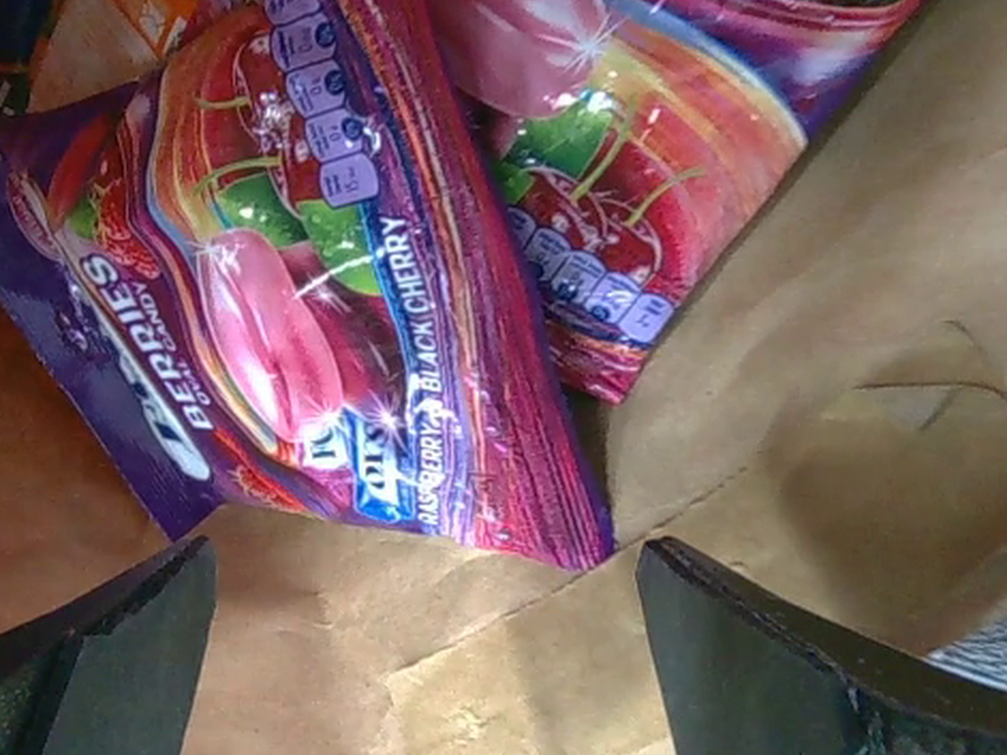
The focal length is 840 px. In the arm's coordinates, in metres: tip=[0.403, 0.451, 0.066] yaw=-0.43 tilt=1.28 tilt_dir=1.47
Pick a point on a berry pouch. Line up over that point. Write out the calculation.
Berry pouch: pixel (249, 249)
Going straight down, the gripper lands at: (612, 579)
Gap right in the picture: about -0.030 m
Gap up in the picture: about 0.065 m
Picture right, in the arm's axes = (cos(yaw), sin(yaw)) = (cos(-0.43), sin(-0.43)) = (0.909, -0.417)
Picture up, in the arm's axes = (-sin(yaw), cos(yaw)) = (0.417, 0.909)
Move = gap right * picture right + gap up * picture up = -0.030 * (0.909, -0.417) + 0.065 * (0.417, 0.909) = (0.000, 0.072) m
Target = tip + move = (0.403, 0.451) + (0.000, 0.072) = (0.403, 0.523) m
Length of the move = sqrt(0.000^2 + 0.072^2) = 0.072 m
Lined up already (within 0.02 m)? 0.072 >= 0.02, so no
